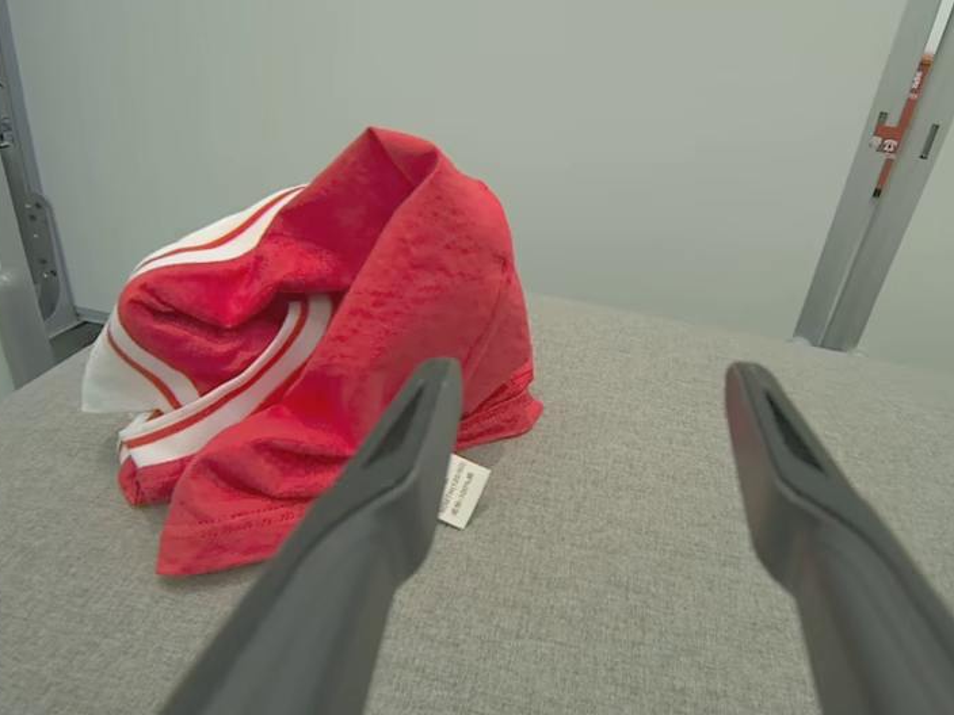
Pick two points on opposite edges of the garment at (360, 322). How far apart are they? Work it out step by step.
Real size ≈ 16.4 cm
Edges: (120, 439), (511, 249)
Size in the image = √((511 − 120)² + (439 − 249)²) = 435 px
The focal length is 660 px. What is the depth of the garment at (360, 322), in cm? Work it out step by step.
Distance from the camera = focal length × real size / size in the image = 660 × 16.4 / 435 = 24.9 cm
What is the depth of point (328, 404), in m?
0.250
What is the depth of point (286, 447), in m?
0.241
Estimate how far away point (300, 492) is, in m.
0.243
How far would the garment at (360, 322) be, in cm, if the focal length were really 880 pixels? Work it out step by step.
Distance from the camera = focal length × real size / size in the image = 880 × 16.4 / 435 = 33.2 cm
